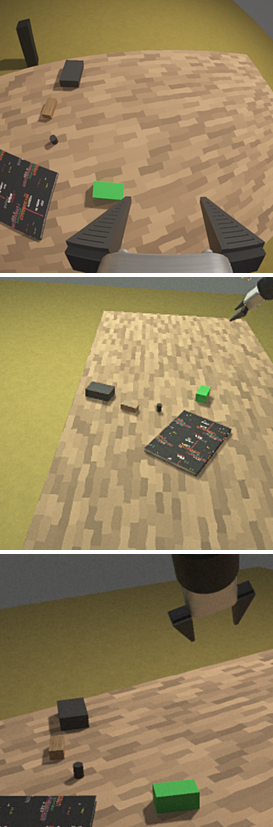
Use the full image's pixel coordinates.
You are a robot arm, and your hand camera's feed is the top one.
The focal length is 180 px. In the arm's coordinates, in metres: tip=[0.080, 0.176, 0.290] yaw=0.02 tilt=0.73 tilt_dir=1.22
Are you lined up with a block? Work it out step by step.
Block: pixel (108, 190)
Where the gripper would land if lowered straight down: (126, 209)
Offset right in the image ≈ -0.042 m
Offset up in the image ≈ 0.035 m
Image right, in the arm's axes = (cos(yaw), sin(yaw)) = (cos(0.02), sin(0.02)) = (1.000, 0.020)
Image up, in the arm's axes = (-sin(yaw), cos(yaw)) = (-0.020, 1.000)
Move = offset right × image right + offset up × image up = -0.042 × (1.000, 0.020) + 0.035 × (-0.020, 1.000) = (-0.043, 0.034) m
New position = tip + move = (0.080, 0.176) + (-0.043, 0.034) = (0.037, 0.210) m
Distance to move = √((-0.043)² + 0.034²) = 0.055 m
Lined up (within 0.02 m)? 0.055 ≥ 0.02, so no
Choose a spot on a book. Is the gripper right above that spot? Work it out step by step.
Book: pixel (12, 190)
Where the gripper would land if lowered straight down: (126, 209)
Offset right in the image ≈ -0.265 m
Offset up in the image ≈ 0.001 m
Image right, in the arm's axes = (cos(yaw), sin(yaw)) = (cos(0.02), sin(0.02)) = (1.000, 0.020)
Image up, in the arm's axes = (-sin(yaw), cos(yaw)) = (-0.020, 1.000)
Move = offset right × image right + offset up × image up = -0.265 × (1.000, 0.020) + 0.001 × (-0.020, 1.000) = (-0.265, -0.004) m
New position = tip + move = (0.080, 0.176) + (-0.265, -0.004) = (-0.185, 0.172) m
Distance to move = √((-0.265)² + (-0.004)²) = 0.265 m
Lined up (within 0.02 m)? 0.265 ≥ 0.02, so no
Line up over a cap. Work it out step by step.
Cap: pixel (53, 139)
Where the gripper would land if lowered straight down: (126, 209)
Offset right in the image ≈ -0.182 m
Offset up in the image ≈ 0.132 m
Image right, in the arm's axes = (cos(yaw), sin(yaw)) = (cos(0.02), sin(0.02)) = (1.000, 0.020)
Image up, in the arm's axes = (-sin(yaw), cos(yaw)) = (-0.020, 1.000)
Move = offset right × image right + offset up × image up = -0.182 × (1.000, 0.020) + 0.132 × (-0.020, 1.000) = (-0.185, 0.128) m
New position = tip + move = (0.080, 0.176) + (-0.185, 0.128) = (-0.105, 0.304) m
Distance to move = √((-0.185)² + 0.128²) = 0.225 m
Already lined up (within 0.02 m)? 0.225 ≥ 0.02, so no
